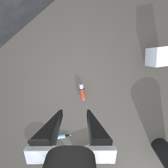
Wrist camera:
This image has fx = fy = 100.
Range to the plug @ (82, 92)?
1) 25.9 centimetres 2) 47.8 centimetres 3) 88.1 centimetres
1) 25.9 centimetres
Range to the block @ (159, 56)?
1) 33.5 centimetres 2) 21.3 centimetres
2) 21.3 centimetres
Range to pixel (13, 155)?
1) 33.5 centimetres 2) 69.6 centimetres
1) 33.5 centimetres
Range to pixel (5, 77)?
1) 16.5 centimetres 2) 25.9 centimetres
2) 25.9 centimetres
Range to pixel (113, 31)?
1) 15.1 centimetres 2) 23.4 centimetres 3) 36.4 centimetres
2) 23.4 centimetres
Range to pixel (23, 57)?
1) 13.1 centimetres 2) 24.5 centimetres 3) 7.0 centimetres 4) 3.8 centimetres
2) 24.5 centimetres
